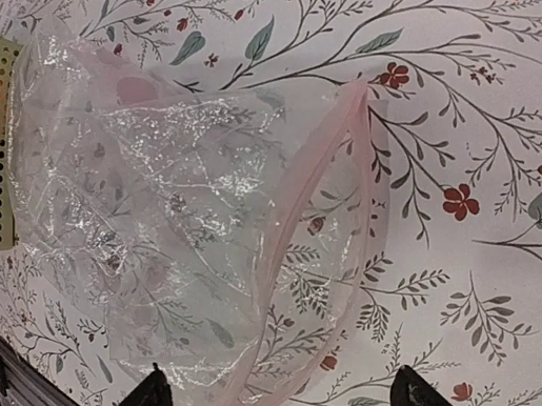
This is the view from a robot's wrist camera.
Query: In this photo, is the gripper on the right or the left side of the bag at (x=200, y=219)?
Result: right
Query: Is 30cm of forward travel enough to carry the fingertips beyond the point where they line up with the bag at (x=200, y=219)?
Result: yes
